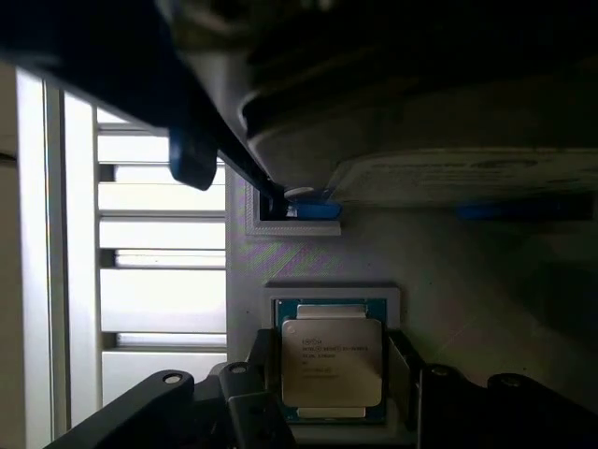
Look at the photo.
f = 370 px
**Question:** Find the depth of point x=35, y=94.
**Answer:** 6.5 inches or so.

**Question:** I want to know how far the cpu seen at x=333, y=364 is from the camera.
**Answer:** It's 5.8 inches away.

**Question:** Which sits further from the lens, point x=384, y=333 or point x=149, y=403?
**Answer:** Point x=384, y=333 lies farther out.

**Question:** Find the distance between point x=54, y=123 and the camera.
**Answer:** The depth is 6.6 inches.

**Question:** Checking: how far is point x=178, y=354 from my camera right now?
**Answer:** That's 6.7 inches.

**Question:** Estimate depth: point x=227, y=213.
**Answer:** Its depth is about 6.4 inches.

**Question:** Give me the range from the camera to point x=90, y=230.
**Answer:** Point x=90, y=230 sits about 6.7 inches away.

